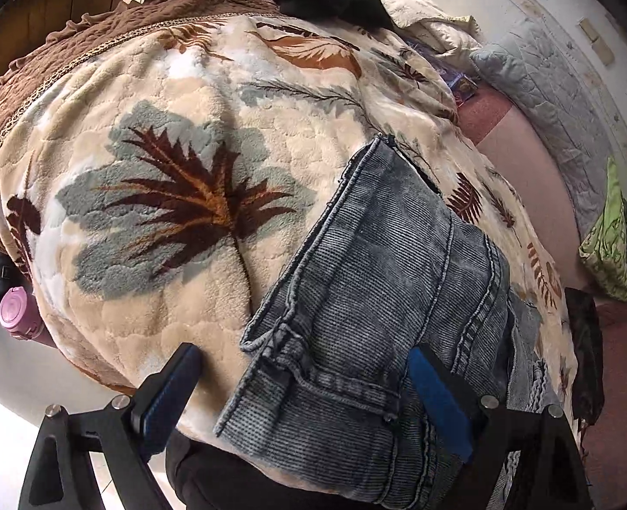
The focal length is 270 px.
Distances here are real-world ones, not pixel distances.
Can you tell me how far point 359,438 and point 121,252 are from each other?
12.9cm

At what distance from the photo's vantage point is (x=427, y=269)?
0.411 ft

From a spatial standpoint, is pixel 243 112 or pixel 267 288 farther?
pixel 243 112

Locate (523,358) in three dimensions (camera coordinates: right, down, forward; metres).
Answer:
(0.182, 0.084, 0.164)

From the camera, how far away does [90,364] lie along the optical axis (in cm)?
15.9

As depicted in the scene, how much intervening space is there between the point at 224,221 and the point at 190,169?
0.037m

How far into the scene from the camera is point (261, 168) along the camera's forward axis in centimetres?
15.3

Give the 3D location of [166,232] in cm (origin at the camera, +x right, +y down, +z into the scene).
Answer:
(-7.0, -1.2, 11.4)

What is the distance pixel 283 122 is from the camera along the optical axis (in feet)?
0.603

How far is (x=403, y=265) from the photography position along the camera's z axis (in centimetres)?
12.0

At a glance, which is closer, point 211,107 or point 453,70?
point 211,107

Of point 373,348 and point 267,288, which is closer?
point 373,348

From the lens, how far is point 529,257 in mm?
403

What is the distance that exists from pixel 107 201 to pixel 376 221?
0.456ft

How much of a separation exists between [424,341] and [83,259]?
170 millimetres

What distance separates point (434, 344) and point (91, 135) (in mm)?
229

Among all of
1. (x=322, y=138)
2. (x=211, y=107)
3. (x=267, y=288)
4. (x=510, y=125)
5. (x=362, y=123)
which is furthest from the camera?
(x=510, y=125)

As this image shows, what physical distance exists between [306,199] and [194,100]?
10.4cm

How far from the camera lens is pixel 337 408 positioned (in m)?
0.079

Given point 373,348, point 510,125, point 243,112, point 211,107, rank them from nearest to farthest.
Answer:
point 373,348 → point 211,107 → point 243,112 → point 510,125

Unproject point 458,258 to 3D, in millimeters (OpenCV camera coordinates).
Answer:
(83, 1, 137)

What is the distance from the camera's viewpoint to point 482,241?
0.530ft

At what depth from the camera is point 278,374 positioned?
0.075 meters
